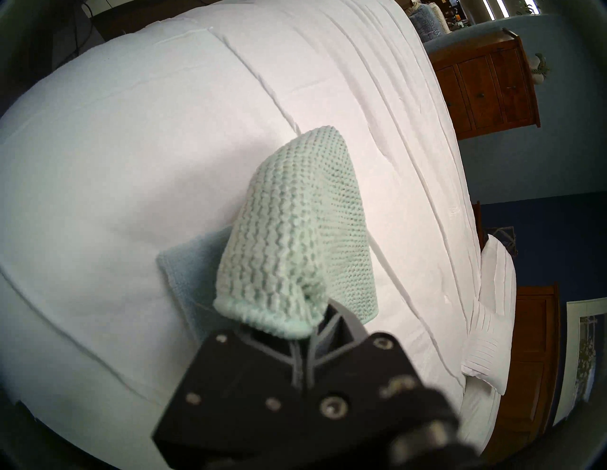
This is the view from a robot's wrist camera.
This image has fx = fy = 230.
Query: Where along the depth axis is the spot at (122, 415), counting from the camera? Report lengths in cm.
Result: Approximately 9.2 centimetres.
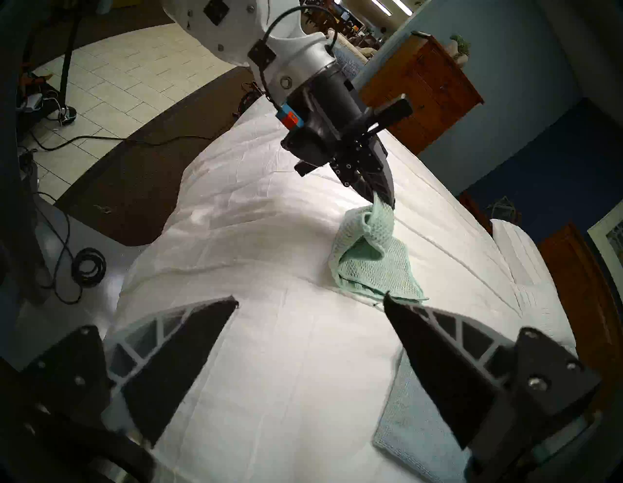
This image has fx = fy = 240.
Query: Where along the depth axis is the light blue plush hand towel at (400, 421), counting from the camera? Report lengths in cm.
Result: Approximately 20.3 centimetres.
